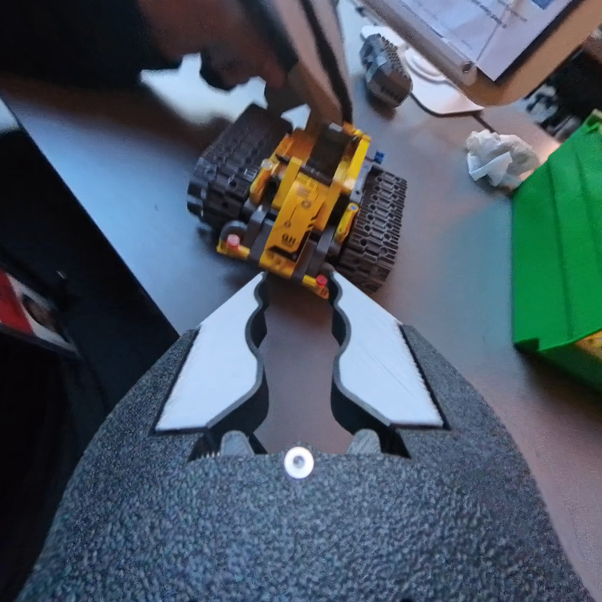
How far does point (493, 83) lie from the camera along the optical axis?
0.321 meters

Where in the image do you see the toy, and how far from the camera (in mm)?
(303, 208), 157 mm

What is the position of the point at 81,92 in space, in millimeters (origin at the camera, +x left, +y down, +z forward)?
(192, -182, 221)

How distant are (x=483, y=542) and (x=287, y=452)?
36mm

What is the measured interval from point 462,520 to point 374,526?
0.051 feet

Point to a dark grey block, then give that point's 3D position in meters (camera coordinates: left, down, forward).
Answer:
(384, 71), at (-0.108, -0.295, 0.326)

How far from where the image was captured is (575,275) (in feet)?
0.706

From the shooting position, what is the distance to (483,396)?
0.214 meters

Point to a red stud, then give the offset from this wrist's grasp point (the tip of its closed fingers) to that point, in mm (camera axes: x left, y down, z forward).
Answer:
(321,280), offset (-14, 1, 12)

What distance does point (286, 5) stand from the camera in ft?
0.543

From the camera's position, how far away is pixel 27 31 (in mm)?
192

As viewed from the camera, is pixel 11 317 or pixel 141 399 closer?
pixel 141 399

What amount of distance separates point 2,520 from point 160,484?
227 millimetres

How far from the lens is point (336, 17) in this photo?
0.653ft

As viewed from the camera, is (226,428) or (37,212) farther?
(37,212)

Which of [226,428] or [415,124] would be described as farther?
[415,124]

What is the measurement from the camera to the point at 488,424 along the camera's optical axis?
6.3 cm

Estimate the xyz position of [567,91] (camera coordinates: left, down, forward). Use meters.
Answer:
(-1.322, -1.042, 1.255)

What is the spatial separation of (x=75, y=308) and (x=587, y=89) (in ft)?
6.629

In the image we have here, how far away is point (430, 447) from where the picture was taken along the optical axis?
0.191 ft

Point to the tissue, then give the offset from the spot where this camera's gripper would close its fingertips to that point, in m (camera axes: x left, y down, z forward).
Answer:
[498,159], offset (-0.256, -0.168, 0.173)
